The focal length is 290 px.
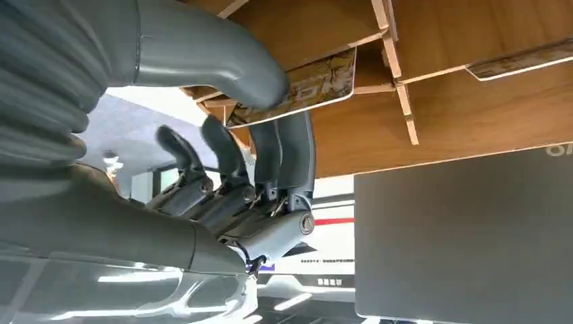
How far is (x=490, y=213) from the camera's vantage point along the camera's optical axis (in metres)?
0.212

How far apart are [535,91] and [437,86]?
0.047m

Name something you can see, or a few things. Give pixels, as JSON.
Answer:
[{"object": "patterned card", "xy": [307, 84]}]

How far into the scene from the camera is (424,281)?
0.216 meters

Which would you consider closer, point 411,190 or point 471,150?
point 471,150

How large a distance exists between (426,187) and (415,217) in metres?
0.027

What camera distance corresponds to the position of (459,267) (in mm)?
208

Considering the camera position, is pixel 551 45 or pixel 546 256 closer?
pixel 551 45

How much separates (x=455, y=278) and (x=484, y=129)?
113 mm

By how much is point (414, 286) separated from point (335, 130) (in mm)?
132

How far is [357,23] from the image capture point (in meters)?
0.120

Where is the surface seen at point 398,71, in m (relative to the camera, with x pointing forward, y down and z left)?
(0.129, -0.041, -0.049)

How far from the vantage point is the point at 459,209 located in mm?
224

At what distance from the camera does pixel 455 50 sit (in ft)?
0.408

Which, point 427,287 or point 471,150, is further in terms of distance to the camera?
point 427,287

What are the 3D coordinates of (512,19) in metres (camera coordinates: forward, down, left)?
(0.118, -0.059, -0.092)

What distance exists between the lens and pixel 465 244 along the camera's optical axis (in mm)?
212

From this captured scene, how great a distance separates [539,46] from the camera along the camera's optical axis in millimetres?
111
